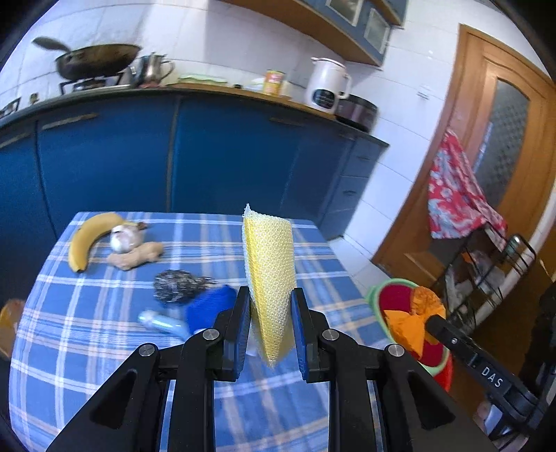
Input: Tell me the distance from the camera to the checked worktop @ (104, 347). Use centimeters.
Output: approximately 16.3 centimetres
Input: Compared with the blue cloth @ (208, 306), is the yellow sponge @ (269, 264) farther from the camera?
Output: nope
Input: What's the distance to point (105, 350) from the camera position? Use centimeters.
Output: approximately 16.1 centimetres
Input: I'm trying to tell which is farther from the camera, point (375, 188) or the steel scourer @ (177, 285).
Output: point (375, 188)
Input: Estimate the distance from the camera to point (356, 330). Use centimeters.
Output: approximately 28.1 centimetres
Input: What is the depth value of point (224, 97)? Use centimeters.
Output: approximately 48.0 centimetres
